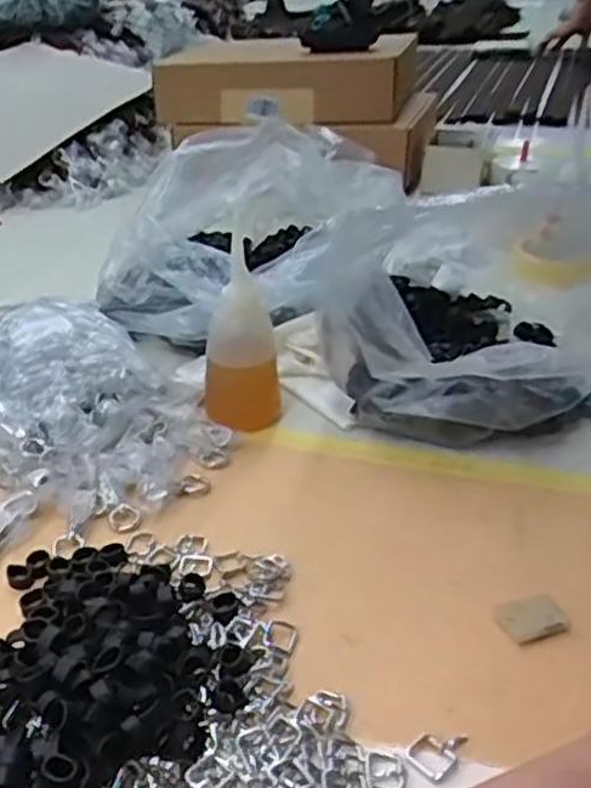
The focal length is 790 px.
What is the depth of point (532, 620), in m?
0.46
